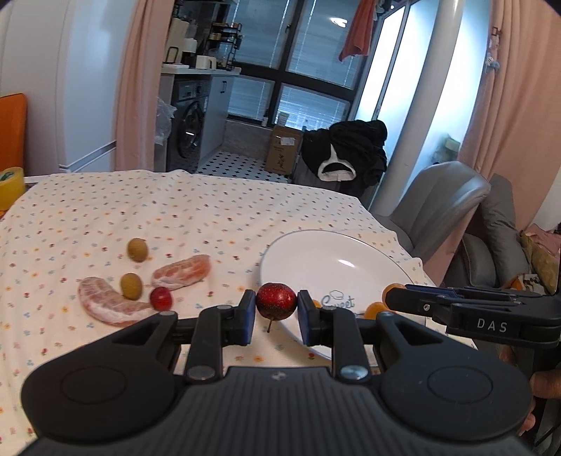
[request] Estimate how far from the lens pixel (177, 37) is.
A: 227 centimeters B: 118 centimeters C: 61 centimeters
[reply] B
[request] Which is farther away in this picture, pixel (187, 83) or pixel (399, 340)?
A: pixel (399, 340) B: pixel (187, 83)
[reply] B
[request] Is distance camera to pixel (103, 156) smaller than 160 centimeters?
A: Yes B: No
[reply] A
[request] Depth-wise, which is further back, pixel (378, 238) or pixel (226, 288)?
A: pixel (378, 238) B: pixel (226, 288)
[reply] A
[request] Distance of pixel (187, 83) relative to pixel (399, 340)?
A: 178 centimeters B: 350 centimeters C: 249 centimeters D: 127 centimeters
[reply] A
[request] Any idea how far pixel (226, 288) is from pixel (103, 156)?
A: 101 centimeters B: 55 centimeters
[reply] A
